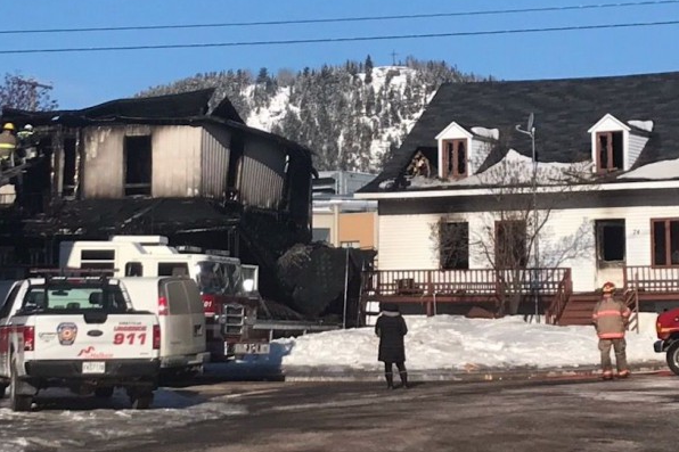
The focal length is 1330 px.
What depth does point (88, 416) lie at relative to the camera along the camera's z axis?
17677 millimetres

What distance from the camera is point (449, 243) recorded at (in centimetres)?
4403

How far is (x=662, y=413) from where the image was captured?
1605 centimetres

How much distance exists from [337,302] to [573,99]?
12.1 metres

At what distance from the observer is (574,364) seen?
3040 centimetres

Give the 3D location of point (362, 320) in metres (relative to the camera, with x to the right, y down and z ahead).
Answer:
(0.76, 3.09, 43.64)

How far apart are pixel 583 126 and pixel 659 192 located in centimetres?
488

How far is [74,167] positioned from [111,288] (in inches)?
945

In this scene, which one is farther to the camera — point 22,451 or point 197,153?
point 197,153

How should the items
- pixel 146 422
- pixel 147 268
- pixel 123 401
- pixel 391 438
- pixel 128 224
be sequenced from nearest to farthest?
pixel 391 438 → pixel 146 422 → pixel 123 401 → pixel 147 268 → pixel 128 224

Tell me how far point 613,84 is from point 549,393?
30448 mm

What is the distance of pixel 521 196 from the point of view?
137 ft

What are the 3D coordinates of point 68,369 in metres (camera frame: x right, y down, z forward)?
(-3.69, 1.96, 18.22)

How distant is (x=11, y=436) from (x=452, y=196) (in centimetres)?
2952

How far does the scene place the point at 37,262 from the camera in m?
42.4

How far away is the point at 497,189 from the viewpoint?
139ft

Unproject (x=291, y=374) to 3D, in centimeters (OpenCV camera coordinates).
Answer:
(-104, 318, 2863)

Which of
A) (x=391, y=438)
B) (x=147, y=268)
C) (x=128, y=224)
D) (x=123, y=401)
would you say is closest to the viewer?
(x=391, y=438)

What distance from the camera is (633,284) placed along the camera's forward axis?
133 ft

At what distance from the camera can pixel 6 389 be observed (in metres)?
22.4

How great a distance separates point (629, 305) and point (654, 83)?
10.5 meters
